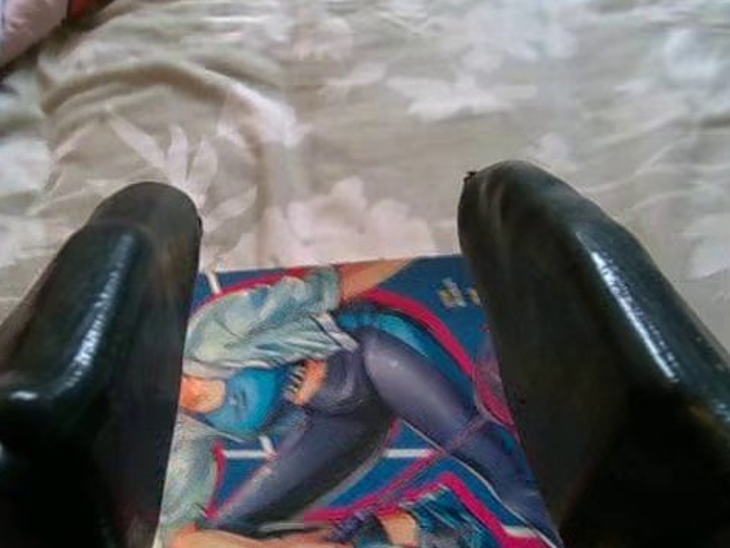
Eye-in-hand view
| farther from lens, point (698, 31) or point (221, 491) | Point (698, 31) |
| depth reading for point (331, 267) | 24.7 cm |
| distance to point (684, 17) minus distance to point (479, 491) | 12.8 cm |
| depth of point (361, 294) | 23.7 cm |
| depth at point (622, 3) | 33.5 cm |
